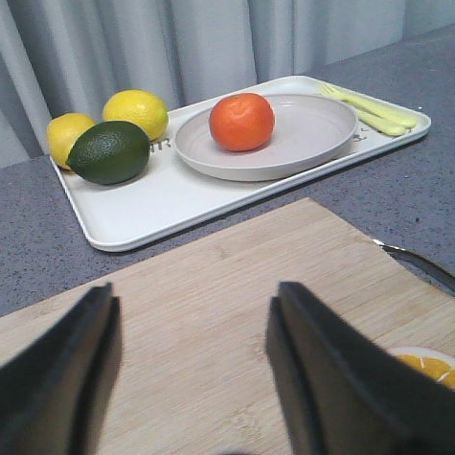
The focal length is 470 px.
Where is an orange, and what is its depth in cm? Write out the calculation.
Position in the image: (242, 119)
Edges: (209, 122), (274, 122)
Apparent span = 274 - 209 = 65 px
Real span ≈ 7.0 cm
Distance from the camera = focal length * real span / apparent span = 470 * 7.0 / 65 = 50.6 cm
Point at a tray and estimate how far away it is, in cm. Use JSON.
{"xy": [125, 216], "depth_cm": 44.6}
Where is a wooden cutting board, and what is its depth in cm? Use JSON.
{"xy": [193, 393], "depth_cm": 25.3}
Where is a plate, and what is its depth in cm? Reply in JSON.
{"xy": [314, 129], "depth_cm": 54.6}
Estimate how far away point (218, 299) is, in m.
0.312
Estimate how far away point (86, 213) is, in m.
0.463
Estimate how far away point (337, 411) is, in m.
0.080
